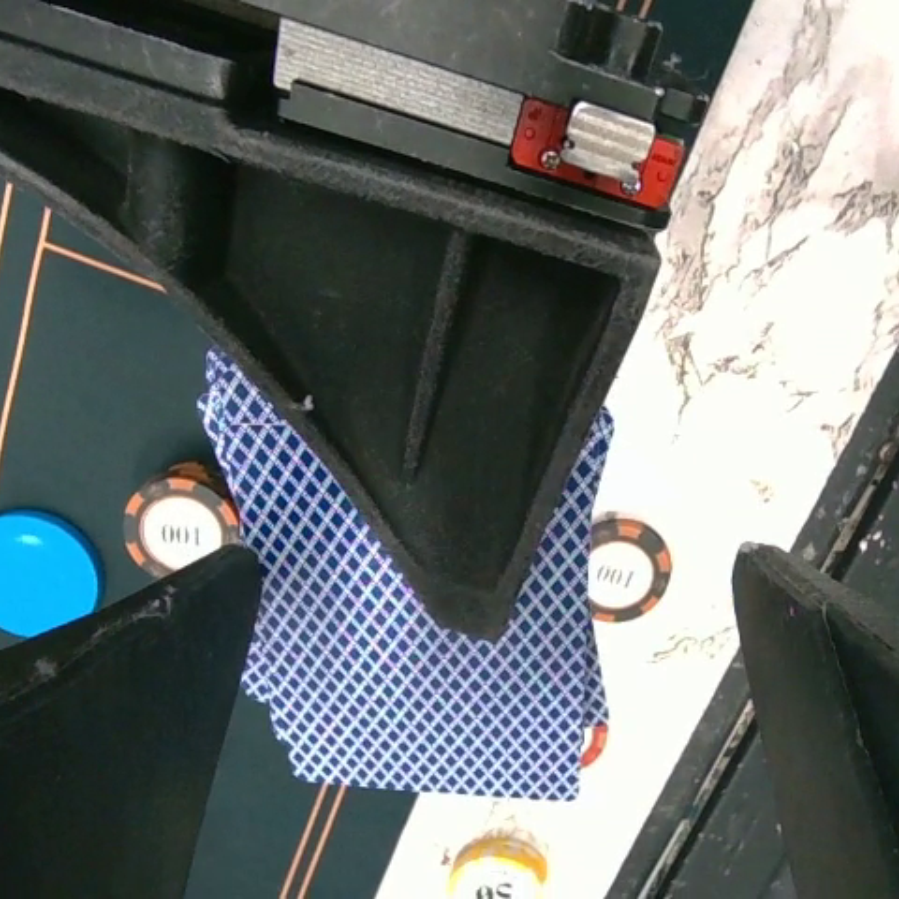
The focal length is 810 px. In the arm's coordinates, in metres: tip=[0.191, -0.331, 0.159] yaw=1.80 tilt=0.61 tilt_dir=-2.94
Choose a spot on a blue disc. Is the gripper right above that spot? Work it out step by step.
Blue disc: pixel (27, 557)
Going straight down, the gripper lands at: (500, 561)
Offset right in the image ≈ -0.176 m
Offset up in the image ≈ -0.055 m
Image right, in the arm's axes = (cos(yaw), sin(yaw)) = (cos(1.80), sin(1.80)) = (-0.227, 0.974)
Image up, in the arm's axes = (-sin(yaw), cos(yaw)) = (-0.974, -0.227)
Move = offset right × image right + offset up × image up = -0.176 × (-0.227, 0.974) + (-0.055) × (-0.974, -0.227) = (0.094, -0.159) m
New position = tip + move = (0.191, -0.331) + (0.094, -0.159) = (0.285, -0.490) m
Distance to move = √(0.094² + (-0.159)²) = 0.185 m
Lined up (within 0.02 m)? 0.185 ≥ 0.02, so no
